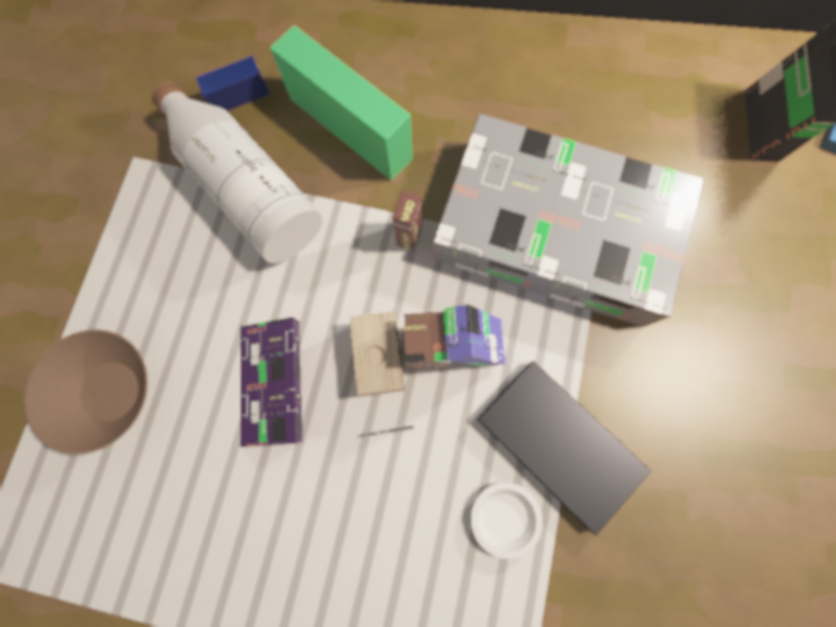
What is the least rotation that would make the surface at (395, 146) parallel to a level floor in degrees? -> 90
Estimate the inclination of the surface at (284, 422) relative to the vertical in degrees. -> 68
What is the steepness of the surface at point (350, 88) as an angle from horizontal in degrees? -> 0
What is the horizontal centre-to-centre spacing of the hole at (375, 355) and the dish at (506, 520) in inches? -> 7
